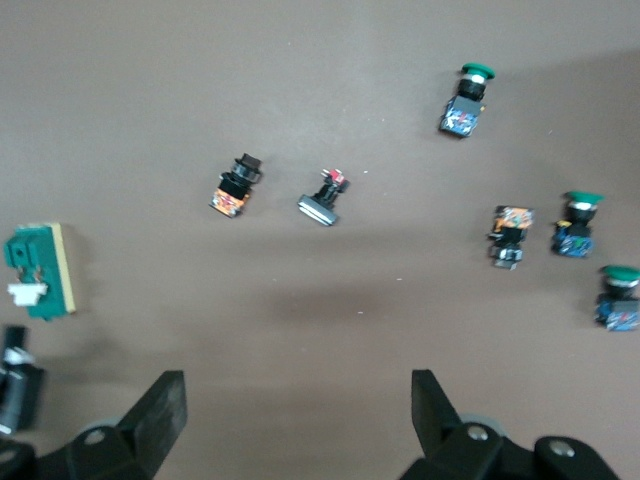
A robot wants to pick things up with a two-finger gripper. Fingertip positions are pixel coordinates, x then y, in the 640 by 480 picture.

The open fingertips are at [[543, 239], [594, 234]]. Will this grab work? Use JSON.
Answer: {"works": true}

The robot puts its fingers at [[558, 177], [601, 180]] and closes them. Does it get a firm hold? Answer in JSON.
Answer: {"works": false, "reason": "misses"}

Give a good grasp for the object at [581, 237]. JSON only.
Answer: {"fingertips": [[553, 216], [592, 224]]}

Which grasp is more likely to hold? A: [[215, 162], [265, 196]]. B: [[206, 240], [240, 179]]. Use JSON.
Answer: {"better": "A", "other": "finger_hits_object"}

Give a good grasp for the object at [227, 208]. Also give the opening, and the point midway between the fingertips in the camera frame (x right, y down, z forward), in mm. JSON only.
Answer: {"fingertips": [[217, 172], [259, 196]], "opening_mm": 60, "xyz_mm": [-106, -72, 484]}

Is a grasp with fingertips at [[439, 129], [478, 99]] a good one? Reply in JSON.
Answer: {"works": false, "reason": "finger_hits_object"}

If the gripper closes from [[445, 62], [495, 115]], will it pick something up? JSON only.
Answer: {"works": true}

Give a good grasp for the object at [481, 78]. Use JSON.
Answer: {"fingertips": [[441, 94], [487, 112]]}

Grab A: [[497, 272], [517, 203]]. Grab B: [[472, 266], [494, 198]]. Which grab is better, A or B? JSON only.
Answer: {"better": "A", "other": "misses"}

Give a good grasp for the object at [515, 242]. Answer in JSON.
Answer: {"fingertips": [[484, 235], [527, 241]]}

